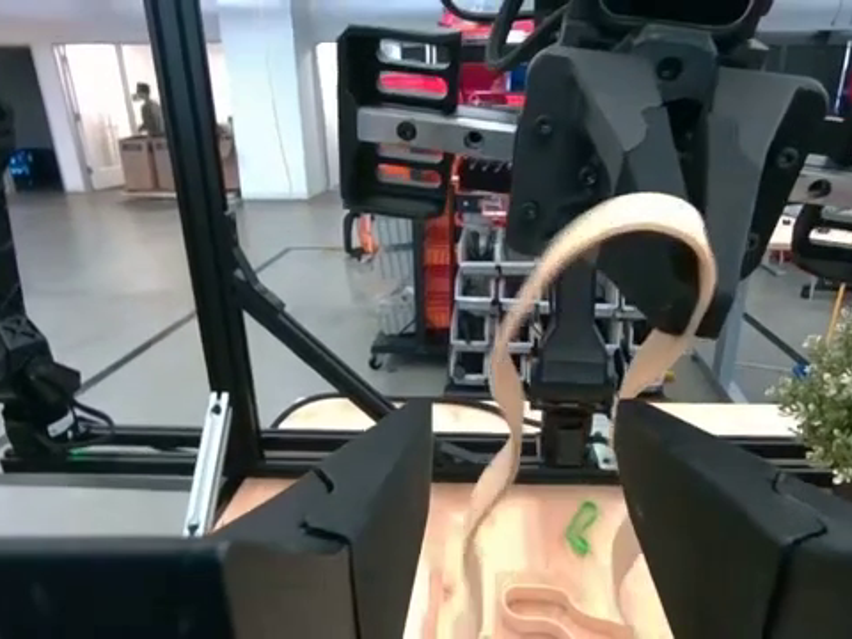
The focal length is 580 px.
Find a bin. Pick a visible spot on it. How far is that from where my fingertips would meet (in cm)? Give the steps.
Where the fingertips would meet: at (521, 420), depth ~ 10.9 cm
Bin: at (137, 158), depth ~ 531.4 cm
Forward = object depth - fingertip depth = 531.4 - 10.9 = 520.5 cm
Right of the fingertips ~ -307.5 cm
Down from the fingertips ~ -155.1 cm
Straight-line distance = sqrt(forward**2 + right**2 + down**2) = sqrt(520.5**2 + (-307.5)**2 + (-155.1)**2) = 624.1 cm
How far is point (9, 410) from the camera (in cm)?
61.5
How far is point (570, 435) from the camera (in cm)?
61.4
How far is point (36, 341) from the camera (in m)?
0.615
